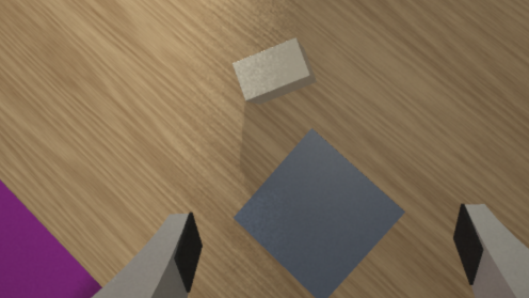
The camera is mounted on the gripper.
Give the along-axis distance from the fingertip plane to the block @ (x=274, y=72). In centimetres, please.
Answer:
19.8 cm ahead.
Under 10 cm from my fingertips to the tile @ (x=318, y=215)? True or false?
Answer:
False.
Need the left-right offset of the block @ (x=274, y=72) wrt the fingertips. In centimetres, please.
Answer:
About 3.4 cm to the left.
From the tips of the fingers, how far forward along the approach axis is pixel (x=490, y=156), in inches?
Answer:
Approximately 6.8 in.
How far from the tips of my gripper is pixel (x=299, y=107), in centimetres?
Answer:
About 23.7 cm.
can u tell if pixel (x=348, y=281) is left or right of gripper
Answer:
My answer: right.
